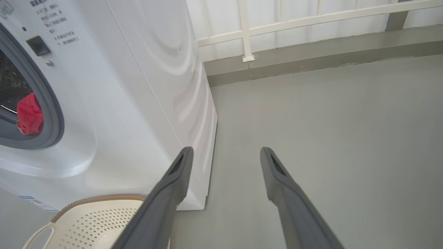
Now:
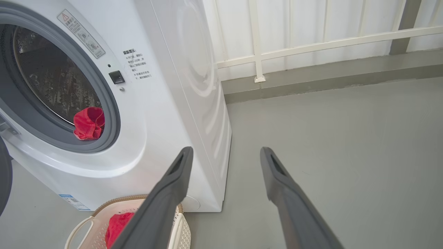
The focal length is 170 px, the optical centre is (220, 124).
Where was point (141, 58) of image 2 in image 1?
[58, 11]
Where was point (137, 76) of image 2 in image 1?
[60, 40]
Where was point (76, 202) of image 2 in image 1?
[40, 203]
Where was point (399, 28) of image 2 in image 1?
[398, 1]
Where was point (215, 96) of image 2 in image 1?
[194, 77]
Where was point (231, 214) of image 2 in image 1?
[216, 211]
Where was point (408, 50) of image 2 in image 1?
[405, 26]
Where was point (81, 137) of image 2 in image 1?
[25, 131]
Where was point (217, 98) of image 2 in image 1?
[196, 79]
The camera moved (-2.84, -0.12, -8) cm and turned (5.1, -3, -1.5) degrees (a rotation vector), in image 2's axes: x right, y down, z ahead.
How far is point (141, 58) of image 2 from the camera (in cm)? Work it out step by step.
Same point in image 1: (58, 11)
Lens distortion: too large to triangulate
Depth by eye: about 25.5 cm
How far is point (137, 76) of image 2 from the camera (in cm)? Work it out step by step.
Same point in image 1: (60, 40)
Lens distortion: too large to triangulate
Depth by eye: about 27.2 cm
